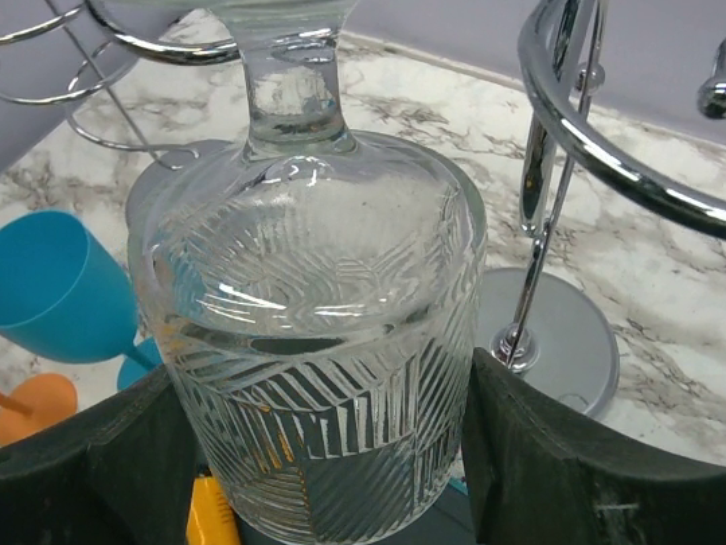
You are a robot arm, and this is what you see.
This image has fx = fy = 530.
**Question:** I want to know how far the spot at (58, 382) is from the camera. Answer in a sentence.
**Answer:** The z-distance from the camera to the spot at (58, 382) is 454 millimetres.

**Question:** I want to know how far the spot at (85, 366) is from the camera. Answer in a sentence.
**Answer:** The z-distance from the camera to the spot at (85, 366) is 461 millimetres.

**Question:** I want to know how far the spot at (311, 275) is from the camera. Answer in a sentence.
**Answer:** The z-distance from the camera to the spot at (311, 275) is 79 millimetres.

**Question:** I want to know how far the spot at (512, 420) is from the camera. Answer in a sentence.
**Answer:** The z-distance from the camera to the spot at (512, 420) is 100 millimetres.

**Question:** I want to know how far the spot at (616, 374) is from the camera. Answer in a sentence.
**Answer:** The z-distance from the camera to the spot at (616, 374) is 362 millimetres.

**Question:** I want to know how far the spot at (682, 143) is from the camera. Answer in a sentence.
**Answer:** The z-distance from the camera to the spot at (682, 143) is 480 millimetres.

